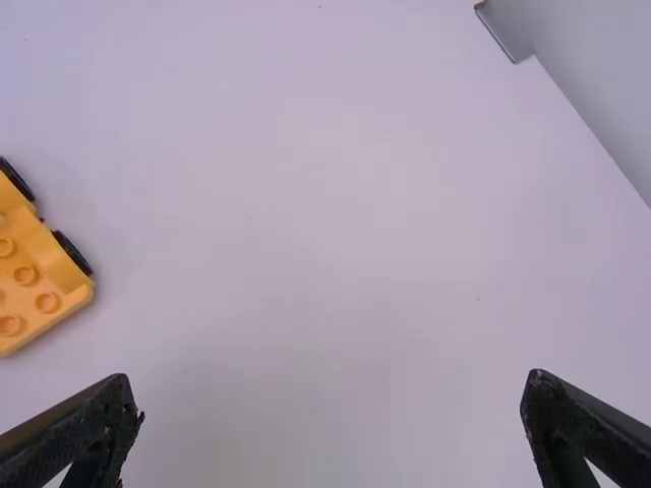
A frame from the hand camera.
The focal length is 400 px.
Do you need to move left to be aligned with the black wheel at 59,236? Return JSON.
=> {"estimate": true}
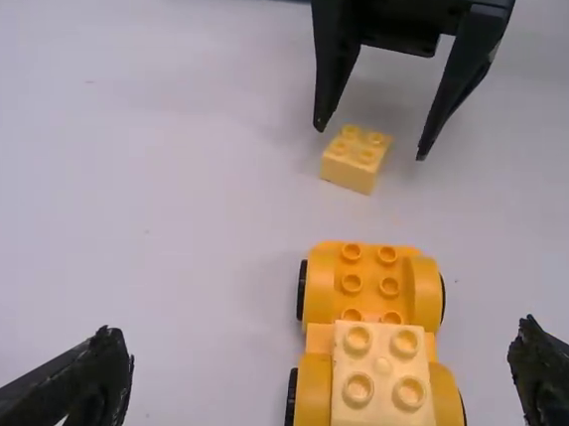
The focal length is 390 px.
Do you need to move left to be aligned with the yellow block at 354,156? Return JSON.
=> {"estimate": false}
